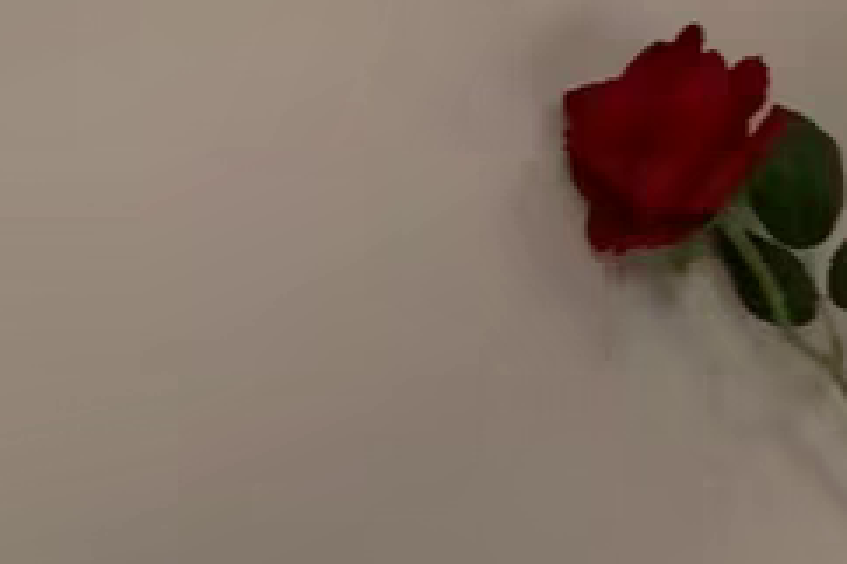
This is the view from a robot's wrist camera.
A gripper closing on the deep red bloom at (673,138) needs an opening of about 8 cm.
